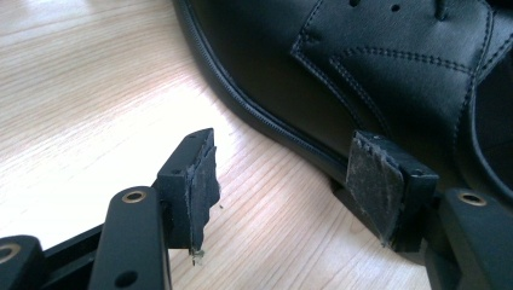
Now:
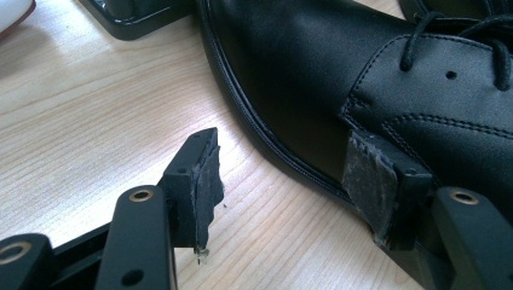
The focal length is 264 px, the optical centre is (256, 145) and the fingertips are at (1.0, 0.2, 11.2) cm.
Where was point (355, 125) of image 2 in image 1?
[305, 61]
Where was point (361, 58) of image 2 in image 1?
out of view
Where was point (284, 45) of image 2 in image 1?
out of view
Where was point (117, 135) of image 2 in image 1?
[78, 77]
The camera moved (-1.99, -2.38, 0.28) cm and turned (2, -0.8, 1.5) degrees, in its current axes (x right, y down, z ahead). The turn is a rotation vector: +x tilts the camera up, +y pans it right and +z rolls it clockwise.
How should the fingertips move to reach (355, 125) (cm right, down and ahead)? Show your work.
Same point in image 1: (305, 61)
Lens distortion: small
Without the rotation = (305, 61) rotated by (-2, 0.8, -1.5) degrees = (306, 70)
Shift in y = 70 - 125 = -55 px
Pixels from centre = 70 - 145 = -75 px
Depth = (focal length * move down - pixels from centre * move ahead) / shift = (264 * (-2.38) - (-75) * 0.28) / (-55) = (-628.32 - (-21)) / (-55) = -607.32 / (-55) = 11.0 cm
Right of the camera = (x - centre x) * depth / focal length = (355 - 256) * 11.0 / 264 = 4.1 cm
Down from the camera = (y - centre y) * depth / focal length = (125 - 145) * 11.0 / 264 = -0.8 cm
Offset = (right, down, depth) - fingertips = (4.1, -0.8, 11.0) - (1.0, 0.2, 11.2) = (3.1, -1.0, -0.2) cm
Would the fingertips close on that exact spot? maybe
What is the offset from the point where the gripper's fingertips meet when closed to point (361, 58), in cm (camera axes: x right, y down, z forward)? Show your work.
Same point in image 1: out of view, so can't triangulate
Estimated depth ~ 10.7 cm
Right of the camera = (x - centre x) * depth / focal length = (361 - 256) * 10.7 / 264 = 4.3 cm
Down from the camera = (y - centre y) * depth / focal length = (58 - 145) * 10.7 / 264 = -3.5 cm
Offset = (right, down, depth) - fingertips = (4.3, -3.5, 10.7) - (1.0, 0.2, 11.2) = (3.3, -3.7, -0.5) cm
Would the fingertips close on that exact spot? no
